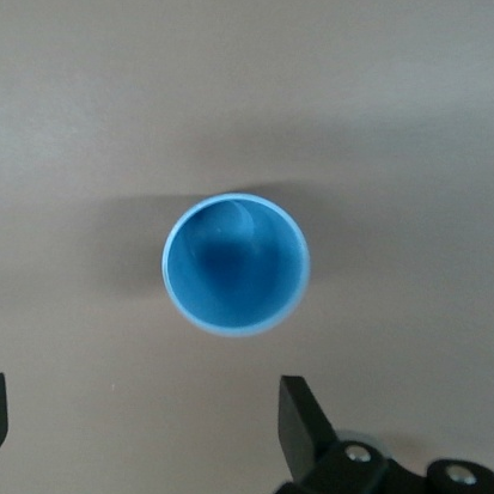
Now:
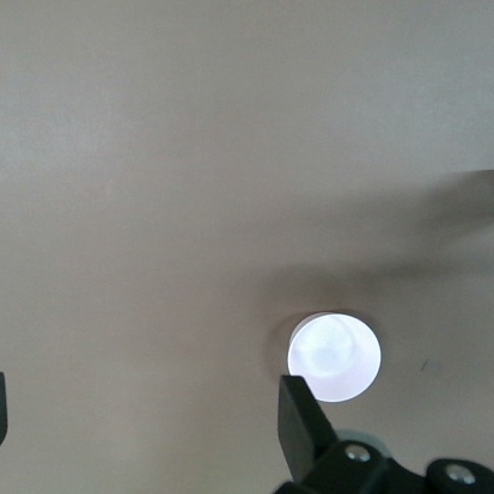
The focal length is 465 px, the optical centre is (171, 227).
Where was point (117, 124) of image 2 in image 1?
[97, 231]
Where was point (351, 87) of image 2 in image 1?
[489, 166]
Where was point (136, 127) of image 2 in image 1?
[129, 234]
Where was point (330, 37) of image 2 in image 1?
[460, 82]
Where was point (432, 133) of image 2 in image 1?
out of view
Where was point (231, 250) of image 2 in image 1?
hidden
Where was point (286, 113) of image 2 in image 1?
[380, 208]
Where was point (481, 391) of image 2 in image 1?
out of view
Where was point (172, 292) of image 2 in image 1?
[192, 481]
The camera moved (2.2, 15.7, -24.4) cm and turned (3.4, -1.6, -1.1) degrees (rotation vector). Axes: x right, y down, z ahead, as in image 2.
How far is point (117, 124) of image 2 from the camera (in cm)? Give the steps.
Match in image 1: (97, 231)
Lens distortion: small
Corrected for the turn = (97, 231) rotated by (-3.4, 1.6, 1.1) degrees = (110, 257)
Parallax in y = 257 - 124 = 133 px
Pixels from centre = 257 - 227 = 30 px
Depth = (focal length * move down - pixels from centre * move ahead) / parallax = (465 * 15.7 - 30 * (-24.4)) / 133 = (7300.5 - (-732)) / 133 = 8032.5 / 133 = 60.4 cm
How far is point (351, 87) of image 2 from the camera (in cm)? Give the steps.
Match in image 1: (489, 166)
Lens distortion: small
Corrected for the turn = (489, 166) rotated by (-3.4, 1.6, 1.1) degrees = (507, 199)
Parallax in x = 507 - 351 = 156 px
Pixels from centre = 507 - 171 = 336 px
Depth = (focal length * move right - pixels from centre * move ahead) / parallax = (465 * 2.2 - 336 * (-24.4)) / 156 = (1023 - (-8198.4)) / 156 = 9221.4 / 156 = 59.1 cm
